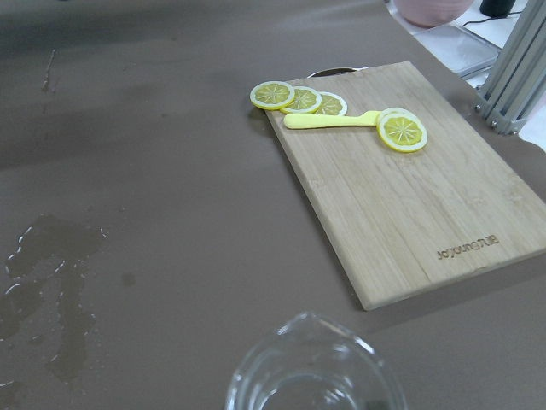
The point at column 155, row 53 sits 600mm from the camera.
The segment joining the point at column 155, row 53 and the point at column 72, row 229 has a length of 328mm.
The depth of the point at column 301, row 271 exceeds that of the point at column 391, row 391 by 65mm.
Relative to the camera, the point at column 423, row 205 sits at a depth of 415mm.
Measured from the camera, the point at column 374, row 207 is 410mm away.
Looking through the camera, the point at column 72, row 229 is about 394mm away.
From the viewpoint of this photo, the point at column 87, row 263 is 372mm away.
